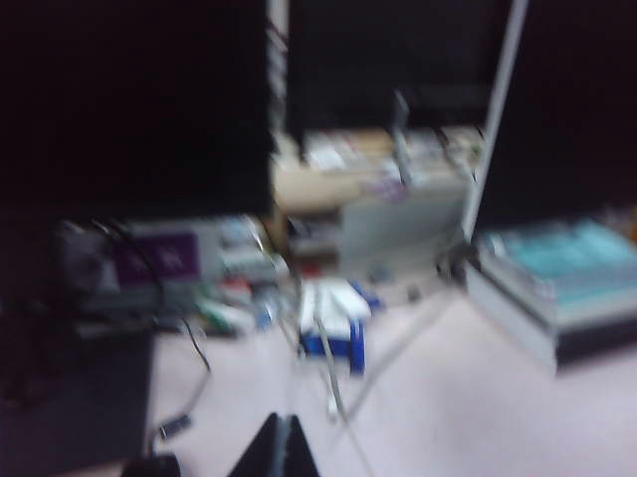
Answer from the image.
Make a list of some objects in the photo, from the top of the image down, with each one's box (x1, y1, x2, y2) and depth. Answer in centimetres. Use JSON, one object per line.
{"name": "black monitor", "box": [286, 0, 510, 139], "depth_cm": 79.9}
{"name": "black monitor", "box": [476, 0, 637, 230], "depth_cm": 60.3}
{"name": "black cable", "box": [92, 220, 212, 455], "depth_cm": 53.5}
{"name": "purple and white box", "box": [113, 232, 201, 288], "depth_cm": 64.6}
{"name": "blue and white box", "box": [300, 278, 371, 374], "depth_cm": 71.3}
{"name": "white cable", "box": [314, 286, 347, 422], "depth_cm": 62.6}

